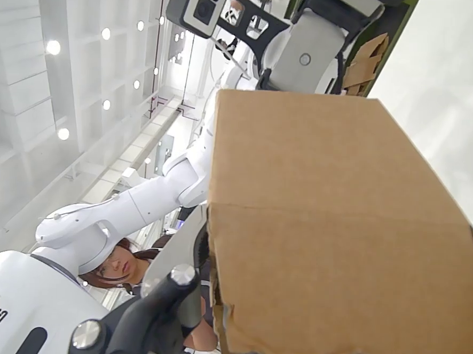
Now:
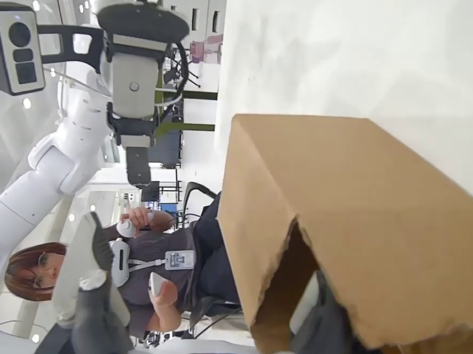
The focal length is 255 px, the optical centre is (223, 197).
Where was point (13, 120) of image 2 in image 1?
[90, 116]
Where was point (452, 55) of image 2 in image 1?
out of view
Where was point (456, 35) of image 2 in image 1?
out of view
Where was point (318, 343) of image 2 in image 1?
on the gripper
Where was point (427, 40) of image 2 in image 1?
out of view
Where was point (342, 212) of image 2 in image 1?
moved
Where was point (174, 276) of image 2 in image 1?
hidden
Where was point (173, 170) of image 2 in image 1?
hidden
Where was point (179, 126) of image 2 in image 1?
hidden
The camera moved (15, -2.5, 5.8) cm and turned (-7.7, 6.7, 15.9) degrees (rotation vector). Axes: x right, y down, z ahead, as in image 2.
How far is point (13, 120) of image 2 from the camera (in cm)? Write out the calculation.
In image 1: (90, 116)
Lens distortion: too large to triangulate
Depth by eye: about 495.2 cm
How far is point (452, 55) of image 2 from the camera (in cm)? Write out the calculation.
In image 1: out of view, so can't triangulate
Depth by eye: about 9.4 cm
